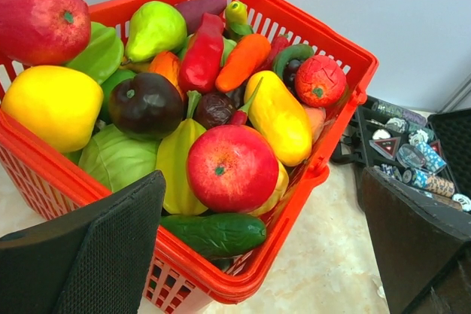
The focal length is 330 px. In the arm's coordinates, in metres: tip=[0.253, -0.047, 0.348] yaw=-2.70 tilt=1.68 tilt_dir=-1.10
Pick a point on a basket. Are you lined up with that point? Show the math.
Basket: at (176, 285)
Spot straight below the gripper: (218, 264)
Gap right in the image ≈ -0.018 m
Gap up in the image ≈ 0.020 m (as if seen from straight overhead; perspective puts the point's pixel below the landing spot)
Image right, in the arm's axes = (cos(yaw), sin(yaw)) = (cos(-2.70), sin(-2.70)) = (-0.904, -0.427)
Image up, in the arm's axes = (-sin(yaw), cos(yaw)) = (0.427, -0.904)
Move = gap right · image right + gap up · image up = -0.018 · (-0.904, -0.427) + 0.020 · (0.427, -0.904) = (0.025, -0.010) m
Target = tip + move = (0.253, -0.047) + (0.025, -0.010) = (0.278, -0.057) m
Length of the move = √(0.025² + (-0.010)²) = 0.027 m
Lined up (within 0.02 m)? 0.027 ≥ 0.02, so no
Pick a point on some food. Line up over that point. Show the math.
Food: at (34, 14)
Spot straight below the gripper: (218, 264)
Gap right in the image ≈ -0.175 m
Gap up in the image ≈ 0.152 m
Image right, in the arm's axes = (cos(yaw), sin(yaw)) = (cos(-2.70), sin(-2.70)) = (-0.904, -0.427)
Image up, in the arm's axes = (-sin(yaw), cos(yaw)) = (0.427, -0.904)
Move = gap right · image right + gap up · image up = -0.175 · (-0.904, -0.427) + 0.152 · (0.427, -0.904) = (0.223, -0.063) m
Target = tip + move = (0.253, -0.047) + (0.223, -0.063) = (0.476, -0.110) m
Length of the move = √(0.223² + (-0.063)²) = 0.232 m
Already lined up (within 0.02 m)? 0.232 ≥ 0.02, so no
